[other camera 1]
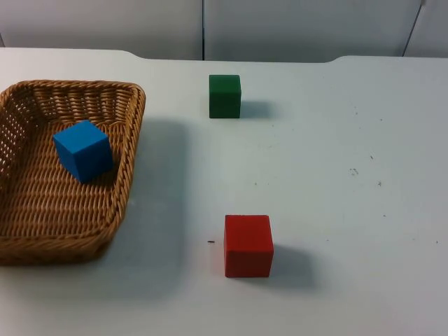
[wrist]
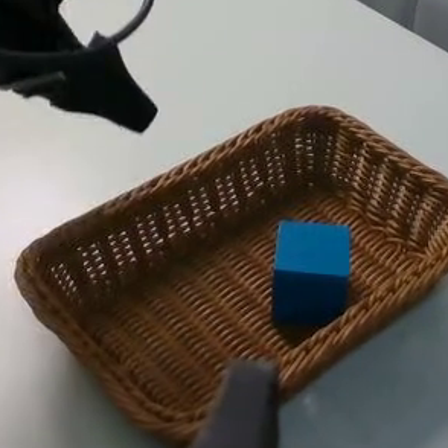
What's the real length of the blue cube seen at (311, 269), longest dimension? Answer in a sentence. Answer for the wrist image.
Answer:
The length of the blue cube seen at (311, 269) is about 73 millimeters.
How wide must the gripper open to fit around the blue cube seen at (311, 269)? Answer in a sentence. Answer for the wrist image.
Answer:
A grasp on the blue cube seen at (311, 269) requires a jaw opening of about 51 millimeters.
